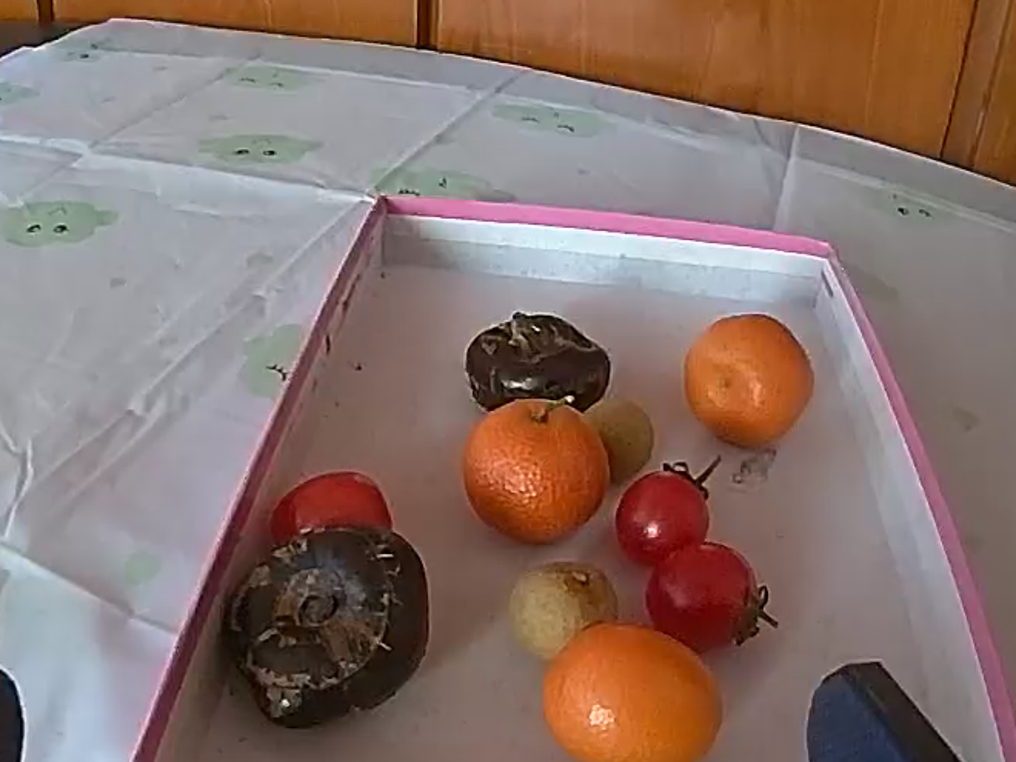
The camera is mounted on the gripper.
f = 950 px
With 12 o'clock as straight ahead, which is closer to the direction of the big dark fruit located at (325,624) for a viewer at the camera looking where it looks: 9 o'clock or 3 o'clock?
9 o'clock
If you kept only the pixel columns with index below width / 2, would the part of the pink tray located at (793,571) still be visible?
no
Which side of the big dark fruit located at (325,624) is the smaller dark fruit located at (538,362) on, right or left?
right
